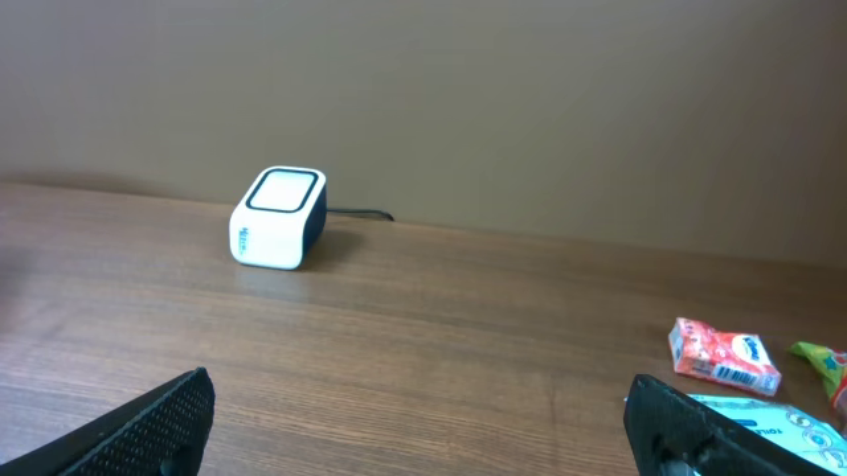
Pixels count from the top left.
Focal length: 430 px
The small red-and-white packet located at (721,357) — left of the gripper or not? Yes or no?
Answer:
no
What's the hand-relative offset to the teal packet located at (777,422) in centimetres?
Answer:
25.0 centimeters right, 17.2 centimeters down and 14.8 centimeters forward
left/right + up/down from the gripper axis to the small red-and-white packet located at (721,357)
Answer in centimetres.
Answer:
25.7 centimeters right and 17.4 centimeters down
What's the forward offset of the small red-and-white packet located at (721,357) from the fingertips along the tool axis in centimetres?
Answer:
21.8 centimeters
